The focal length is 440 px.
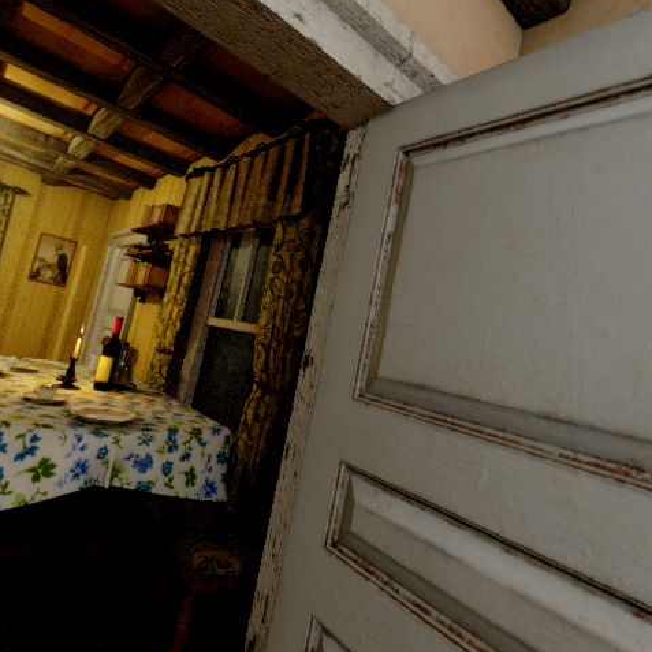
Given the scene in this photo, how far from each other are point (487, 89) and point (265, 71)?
597mm

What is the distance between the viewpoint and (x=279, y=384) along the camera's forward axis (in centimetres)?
220

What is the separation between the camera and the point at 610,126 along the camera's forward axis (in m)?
0.78

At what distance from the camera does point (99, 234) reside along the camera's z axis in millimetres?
6082

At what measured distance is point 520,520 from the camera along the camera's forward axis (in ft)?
2.59

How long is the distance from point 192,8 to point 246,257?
84.7 inches

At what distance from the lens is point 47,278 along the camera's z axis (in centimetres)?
574

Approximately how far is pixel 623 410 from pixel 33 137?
5.08 meters

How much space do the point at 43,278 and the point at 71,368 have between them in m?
3.84

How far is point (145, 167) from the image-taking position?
4557 millimetres

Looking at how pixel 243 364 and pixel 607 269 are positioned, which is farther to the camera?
pixel 243 364

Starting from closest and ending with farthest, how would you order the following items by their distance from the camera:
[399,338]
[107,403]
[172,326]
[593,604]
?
[593,604] → [399,338] → [107,403] → [172,326]

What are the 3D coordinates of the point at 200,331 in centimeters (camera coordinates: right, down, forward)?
(-94, 3, 328)

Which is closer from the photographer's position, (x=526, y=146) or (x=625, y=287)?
(x=625, y=287)

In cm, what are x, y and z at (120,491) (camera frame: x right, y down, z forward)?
(-161, 128, 354)

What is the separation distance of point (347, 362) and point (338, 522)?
394 mm

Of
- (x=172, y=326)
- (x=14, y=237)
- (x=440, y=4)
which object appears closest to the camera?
(x=440, y=4)

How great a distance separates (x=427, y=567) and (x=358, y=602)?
212 mm

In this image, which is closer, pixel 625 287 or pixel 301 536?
pixel 625 287

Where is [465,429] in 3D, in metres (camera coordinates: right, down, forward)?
(0.28, 0.21, 0.91)

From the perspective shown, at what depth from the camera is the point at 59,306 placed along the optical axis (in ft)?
19.3

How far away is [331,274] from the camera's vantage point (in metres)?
1.34

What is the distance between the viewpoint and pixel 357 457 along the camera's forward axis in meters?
1.09
